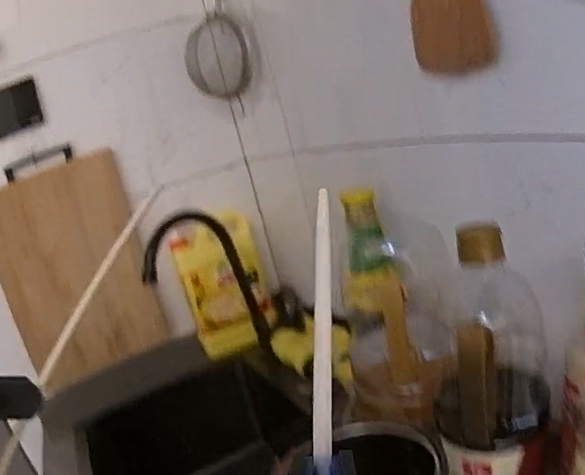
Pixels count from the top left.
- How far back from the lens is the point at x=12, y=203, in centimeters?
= 72.0
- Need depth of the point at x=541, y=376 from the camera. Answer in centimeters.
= 33.5
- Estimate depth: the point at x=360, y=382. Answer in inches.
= 18.0
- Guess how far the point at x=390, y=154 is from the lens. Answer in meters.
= 0.535
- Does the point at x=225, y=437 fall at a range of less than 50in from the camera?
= yep
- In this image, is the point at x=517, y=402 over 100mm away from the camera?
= yep
